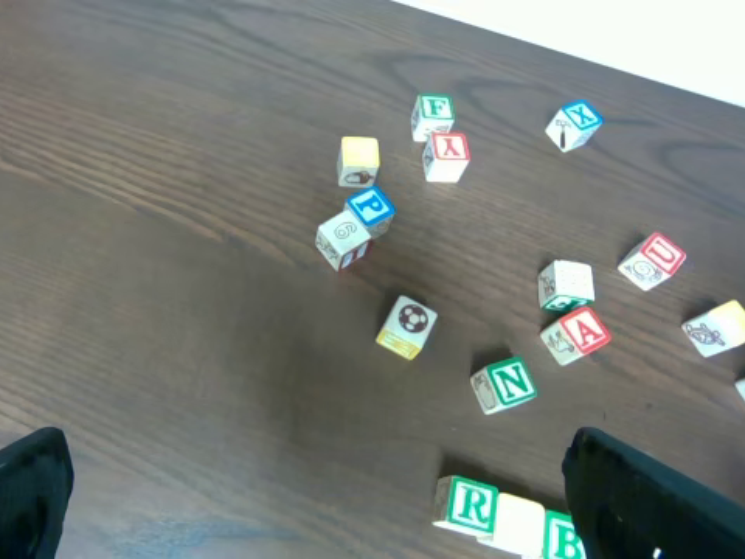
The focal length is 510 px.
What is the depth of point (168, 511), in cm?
31.7
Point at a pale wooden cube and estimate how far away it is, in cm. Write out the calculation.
Position in the image: (722, 328)
Opposite edges: (712, 310), (730, 349)
Span in the image = √((730 - 712)² + (349 - 310)²) = 43 px
Actual span ≈ 3.1 cm
Distance from the camera = focal length · actual span / span in the image = 510 · 3.1 / 43 = 36.8 cm
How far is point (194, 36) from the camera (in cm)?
50.3
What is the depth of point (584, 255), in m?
0.430
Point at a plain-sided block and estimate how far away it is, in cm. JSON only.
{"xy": [564, 278], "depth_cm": 38.2}
